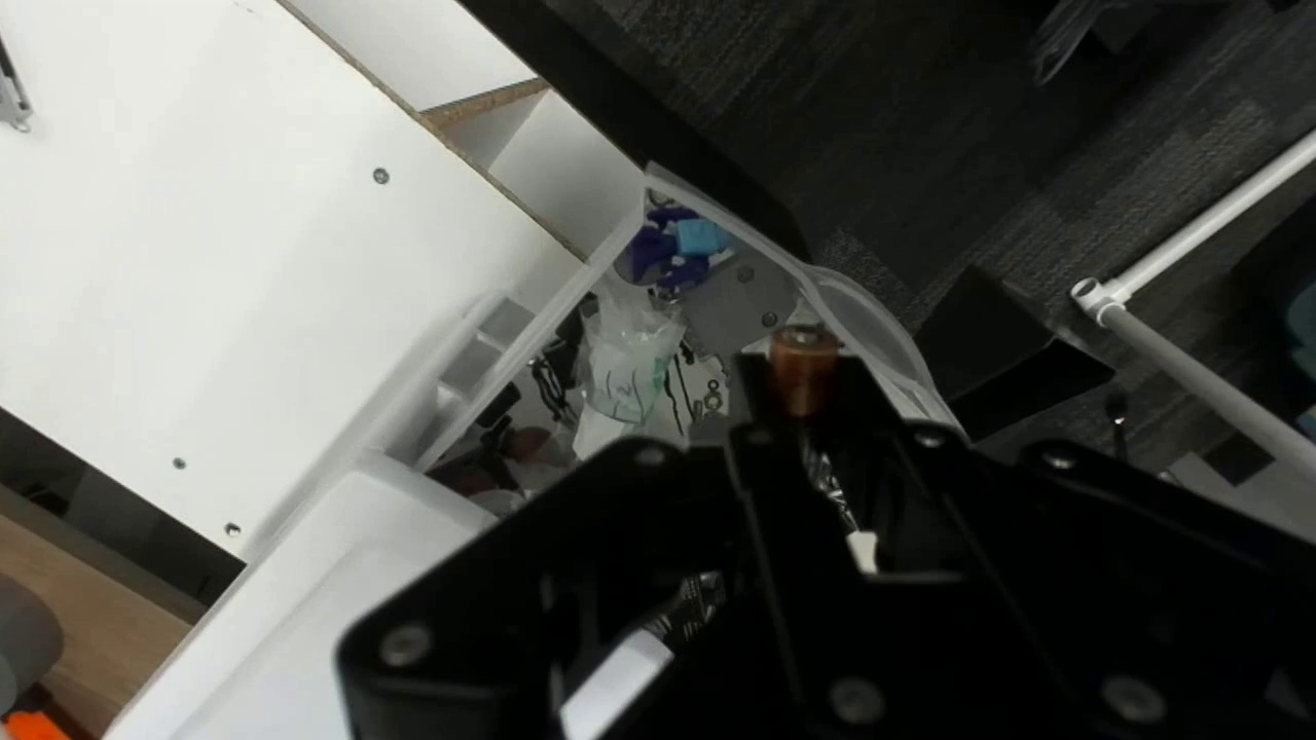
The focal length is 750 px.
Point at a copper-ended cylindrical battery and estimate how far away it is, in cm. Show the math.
Location: (802, 356)
Edge pixels: (792, 417), (807, 326)
Apparent size = √((807 − 792)² + (417 − 326)²) = 92 px
Physical size ≈ 1.9 cm
Depth = focal length × physical size ÷ apparent size = 750 × 1.9 ÷ 92 = 15.5 cm
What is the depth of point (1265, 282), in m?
1.08
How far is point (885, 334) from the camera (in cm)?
22.8
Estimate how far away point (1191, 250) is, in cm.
113.9
